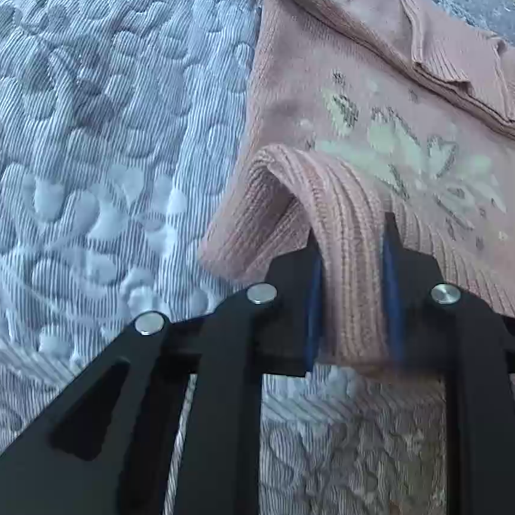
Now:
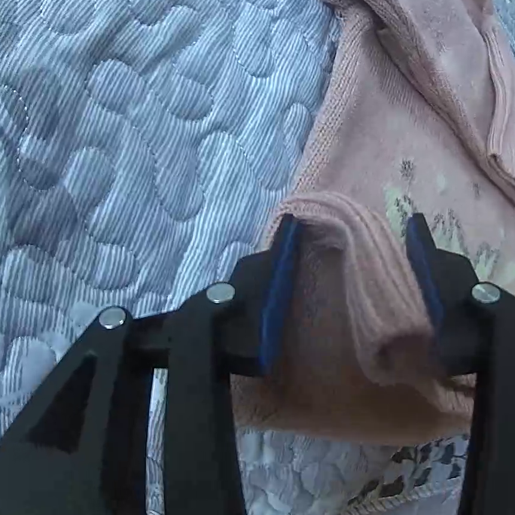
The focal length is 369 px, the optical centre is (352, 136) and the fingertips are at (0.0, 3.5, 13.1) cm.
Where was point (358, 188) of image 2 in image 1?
[297, 90]
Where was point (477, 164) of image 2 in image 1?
[407, 75]
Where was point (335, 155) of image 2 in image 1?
[274, 70]
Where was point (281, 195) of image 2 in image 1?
[243, 96]
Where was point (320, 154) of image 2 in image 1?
[262, 71]
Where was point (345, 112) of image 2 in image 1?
[274, 45]
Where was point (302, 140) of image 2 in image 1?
[250, 63]
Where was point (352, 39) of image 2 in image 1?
[271, 2]
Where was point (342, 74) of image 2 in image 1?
[268, 23]
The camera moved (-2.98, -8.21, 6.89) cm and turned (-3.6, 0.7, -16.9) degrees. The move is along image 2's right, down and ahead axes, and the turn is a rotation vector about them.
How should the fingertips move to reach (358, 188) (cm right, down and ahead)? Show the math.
Match in image 1: (297, 90)
Lens distortion: small
With the camera's turn undone = (297, 90) rotated by (3.6, -0.7, 16.9) degrees = (311, 52)
Shift in y = 52 - 188 = -136 px
Pixels from centre = 52 - 136 = -84 px
Depth = (focal length * move down - pixels from centre * move ahead) / shift = (369 * (-8.21) - (-84) * 6.89) / (-136) = (-3029.49 - (-578.76)) / (-136) = -2450.73 / (-136) = 18.0 cm
Right of the camera = (x - centre x) * depth / focal length = (358 - 352) * 18.0 / 369 = 0.3 cm
Down from the camera = (y - centre y) * depth / focal length = (188 - 136) * 18.0 / 369 = 2.5 cm
Offset = (right, down, depth) - fingertips = (0.3, 2.5, 18.0) - (0.0, 3.5, 13.1) = (0.3, -1.0, 4.9) cm
Between the fingers? no
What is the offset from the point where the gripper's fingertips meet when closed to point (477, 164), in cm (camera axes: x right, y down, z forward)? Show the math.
Match in image 1: (407, 75)
Lens distortion: small
With the camera's turn undone = (407, 75) rotated by (3.6, -0.7, 16.9) degrees = (422, 70)
Shift in y = 70 - 164 = -94 px
Pixels from centre = 70 - 136 = -66 px
Depth = (focal length * move down - pixels from centre * move ahead) / shift = (369 * (-8.21) - (-66) * 6.89) / (-94) = (-3029.49 - (-454.74)) / (-94) = -2574.75 / (-94) = 27.4 cm
Right of the camera ≈ 9.7 cm
Down from the camera ≈ 2.1 cm
Offset = (right, down, depth) - fingertips = (9.7, 2.1, 27.4) - (0.0, 3.5, 13.1) = (9.7, -1.4, 14.3) cm
Between the fingers? no
